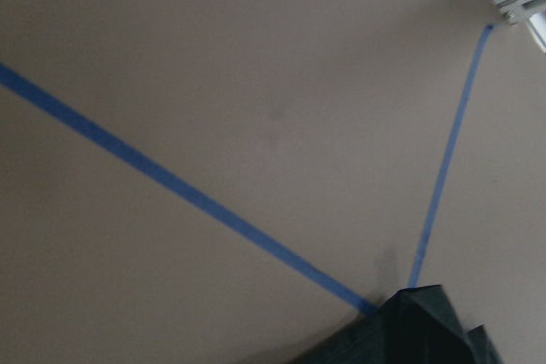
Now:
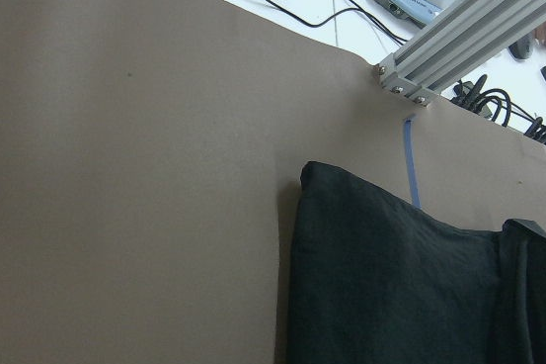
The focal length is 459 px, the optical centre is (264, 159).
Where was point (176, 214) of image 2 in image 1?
out of view
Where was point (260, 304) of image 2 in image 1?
[310, 76]
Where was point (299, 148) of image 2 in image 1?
out of view
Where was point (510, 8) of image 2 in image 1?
out of view
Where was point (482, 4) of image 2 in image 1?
out of view
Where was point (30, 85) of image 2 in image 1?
out of view
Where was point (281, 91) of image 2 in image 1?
out of view
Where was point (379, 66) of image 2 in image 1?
out of view
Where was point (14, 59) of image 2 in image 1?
out of view
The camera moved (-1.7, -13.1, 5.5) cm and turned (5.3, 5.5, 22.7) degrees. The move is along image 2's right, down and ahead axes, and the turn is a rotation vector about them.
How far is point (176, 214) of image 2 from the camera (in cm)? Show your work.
In image 1: out of view, so can't triangulate
Estimated depth ~ 30.5 cm
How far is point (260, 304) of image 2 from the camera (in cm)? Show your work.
In image 1: (310, 76)
Lens distortion: small
Corrected for the turn = (310, 76) rotated by (-5.3, -5.5, -22.7) degrees = (240, 116)
Disparity in y = 116 - 304 = -188 px
Pixels from centre = 116 - 159 = -43 px
Depth = (focal length * move down - pixels from centre * move ahead) / disparity = (459 * (-13.1) - (-43) * 5.5) / (-188) = (-6012.9 - (-236.5)) / (-188) = -5776.4 / (-188) = 30.7 cm
